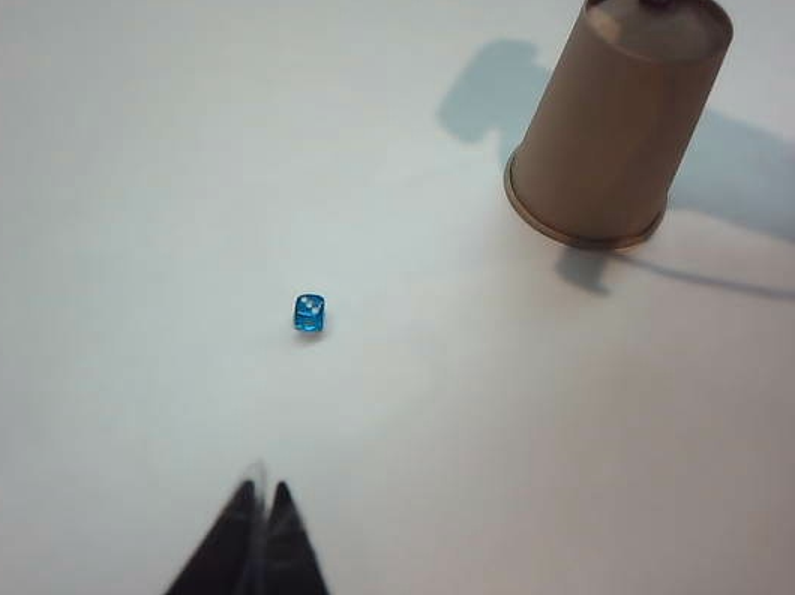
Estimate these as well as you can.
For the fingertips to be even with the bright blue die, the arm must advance 15.8 centimeters.
